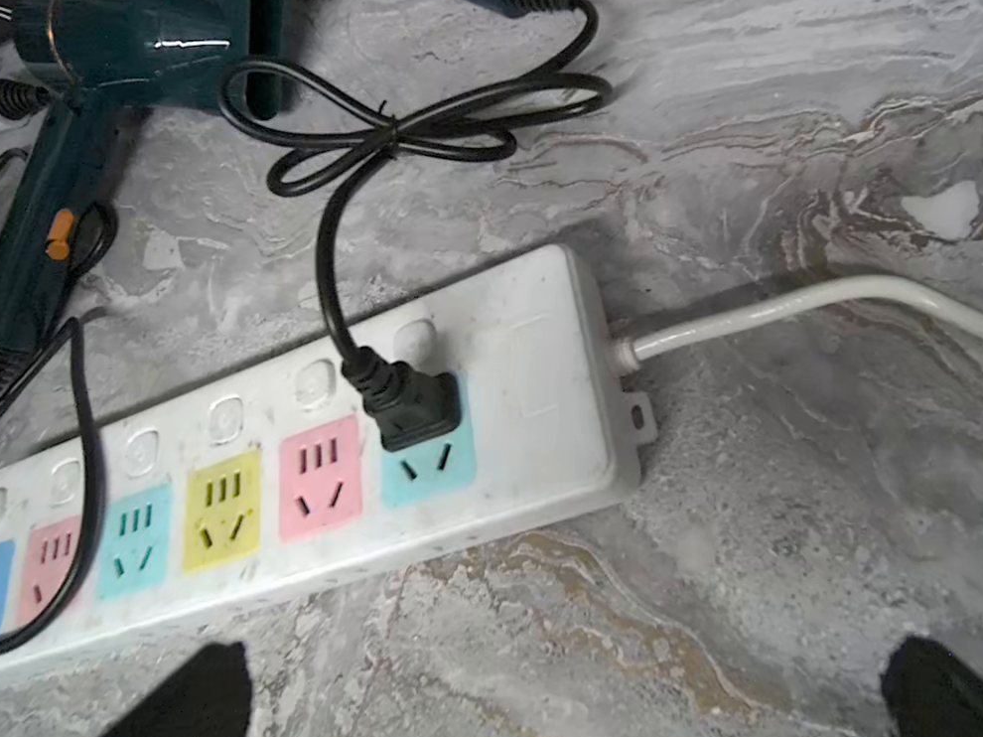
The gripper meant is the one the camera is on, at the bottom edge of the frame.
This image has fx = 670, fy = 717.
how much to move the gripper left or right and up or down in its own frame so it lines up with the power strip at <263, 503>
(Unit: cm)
11.4 centimetres left / 7.3 centimetres down
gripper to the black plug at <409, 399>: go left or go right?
Left
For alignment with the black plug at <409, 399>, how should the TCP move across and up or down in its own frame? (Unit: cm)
5.5 centimetres left / 2.5 centimetres down
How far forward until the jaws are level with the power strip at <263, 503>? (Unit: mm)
Approx. 115 millimetres
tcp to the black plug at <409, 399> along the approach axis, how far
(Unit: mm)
Approx. 103 millimetres
